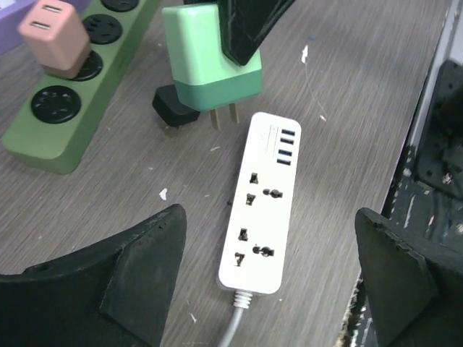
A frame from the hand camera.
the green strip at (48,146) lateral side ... left
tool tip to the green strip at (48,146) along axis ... 9.0 centimetres
